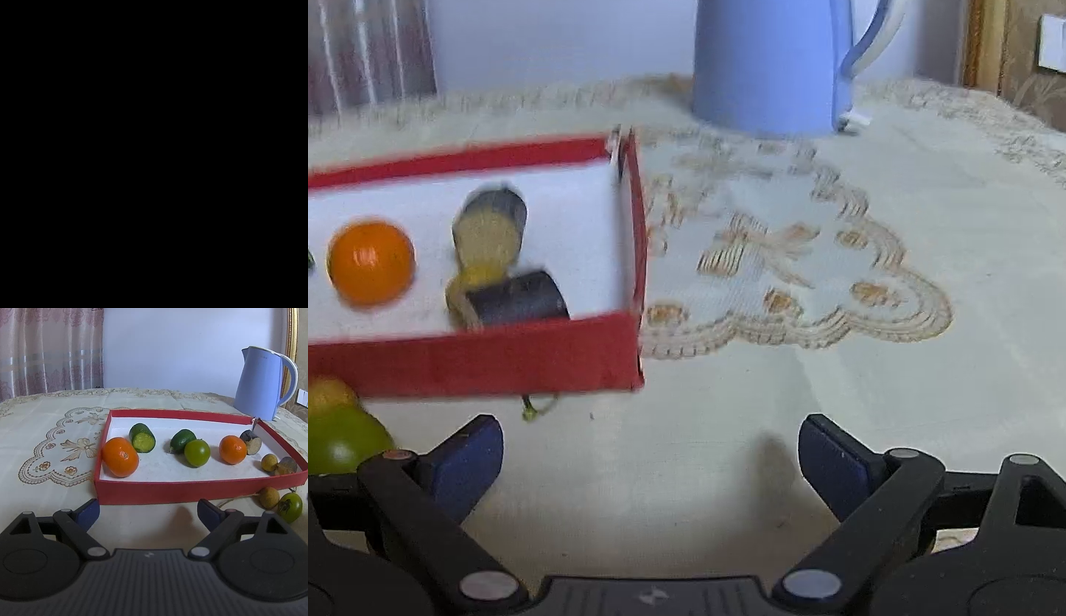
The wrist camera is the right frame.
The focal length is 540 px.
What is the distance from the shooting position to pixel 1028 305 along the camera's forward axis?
9.59 inches

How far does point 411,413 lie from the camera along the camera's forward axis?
182 mm

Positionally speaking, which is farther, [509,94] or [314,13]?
[314,13]

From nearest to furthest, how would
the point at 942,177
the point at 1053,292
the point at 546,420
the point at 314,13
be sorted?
the point at 546,420 → the point at 1053,292 → the point at 942,177 → the point at 314,13

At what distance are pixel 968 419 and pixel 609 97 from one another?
1.633ft

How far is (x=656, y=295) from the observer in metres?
0.249

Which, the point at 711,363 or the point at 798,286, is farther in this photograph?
the point at 798,286

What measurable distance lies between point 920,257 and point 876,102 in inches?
14.22

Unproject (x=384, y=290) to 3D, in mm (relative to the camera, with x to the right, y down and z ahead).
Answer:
(-140, -8, 228)

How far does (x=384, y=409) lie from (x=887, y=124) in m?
0.488

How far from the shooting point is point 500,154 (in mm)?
323

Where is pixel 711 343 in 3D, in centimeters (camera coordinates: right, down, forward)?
(0.9, 1.4, 22.1)

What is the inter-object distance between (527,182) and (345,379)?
19.0cm

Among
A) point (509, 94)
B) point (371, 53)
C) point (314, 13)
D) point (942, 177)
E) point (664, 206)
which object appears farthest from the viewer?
point (371, 53)

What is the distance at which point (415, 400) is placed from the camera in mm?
187

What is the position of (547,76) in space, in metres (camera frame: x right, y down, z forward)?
(-0.313, -0.528, 1.150)

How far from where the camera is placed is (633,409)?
0.191 meters

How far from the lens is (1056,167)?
16.94 inches

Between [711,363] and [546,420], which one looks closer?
[546,420]

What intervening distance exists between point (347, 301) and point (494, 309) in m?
0.102

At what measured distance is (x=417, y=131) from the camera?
486mm

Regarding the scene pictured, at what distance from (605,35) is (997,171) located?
0.912 m

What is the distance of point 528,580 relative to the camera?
5.20 inches
